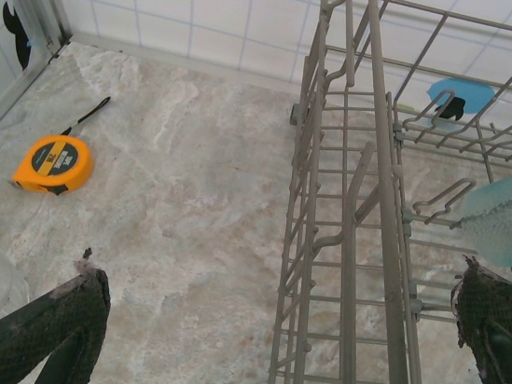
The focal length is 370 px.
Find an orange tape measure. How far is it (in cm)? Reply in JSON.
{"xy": [58, 165], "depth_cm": 34.9}
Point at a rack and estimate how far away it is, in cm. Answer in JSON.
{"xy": [365, 302], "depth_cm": 32.3}
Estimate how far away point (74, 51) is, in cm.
47.0
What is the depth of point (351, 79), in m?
0.21
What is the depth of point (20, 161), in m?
0.37
